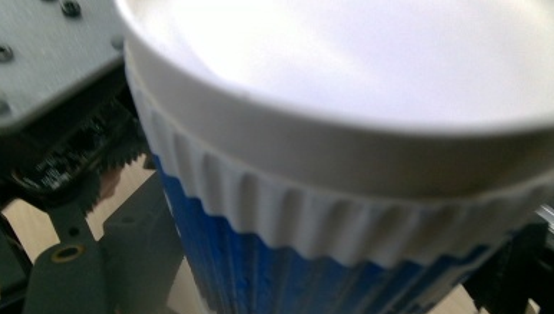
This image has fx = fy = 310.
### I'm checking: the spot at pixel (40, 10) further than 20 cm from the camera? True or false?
false

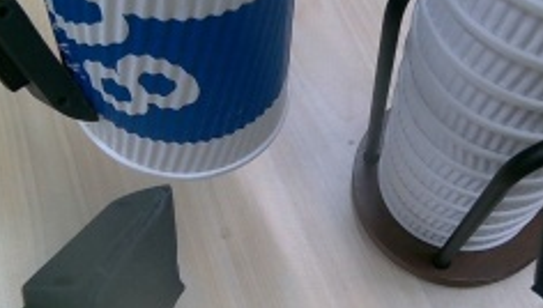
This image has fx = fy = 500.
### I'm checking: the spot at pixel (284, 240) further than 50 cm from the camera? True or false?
false

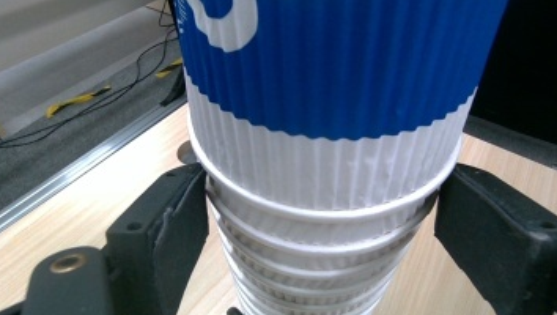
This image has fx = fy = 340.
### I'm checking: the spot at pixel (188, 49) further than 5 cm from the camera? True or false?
true

